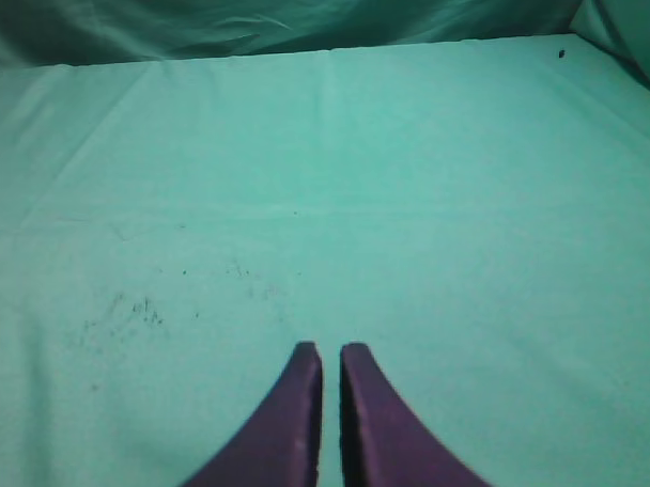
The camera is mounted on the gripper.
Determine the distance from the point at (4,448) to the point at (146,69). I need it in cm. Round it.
That's roughly 51 centimeters.
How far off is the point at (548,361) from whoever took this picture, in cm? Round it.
27 centimeters from the camera.
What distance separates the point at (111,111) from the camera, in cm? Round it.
Depth: 57 centimeters.
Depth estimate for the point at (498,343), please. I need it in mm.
The point at (498,343) sits about 281 millimeters away.
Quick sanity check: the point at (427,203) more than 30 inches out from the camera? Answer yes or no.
no
